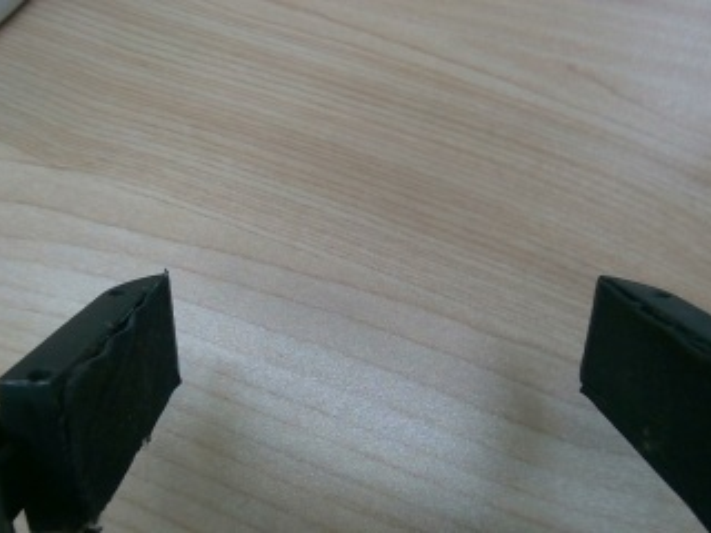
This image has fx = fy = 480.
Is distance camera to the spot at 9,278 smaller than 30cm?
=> Yes
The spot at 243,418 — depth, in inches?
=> 4in
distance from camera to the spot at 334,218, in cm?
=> 13cm
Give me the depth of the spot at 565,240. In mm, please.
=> 135mm
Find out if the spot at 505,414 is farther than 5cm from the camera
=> Yes
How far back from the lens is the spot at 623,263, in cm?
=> 13cm
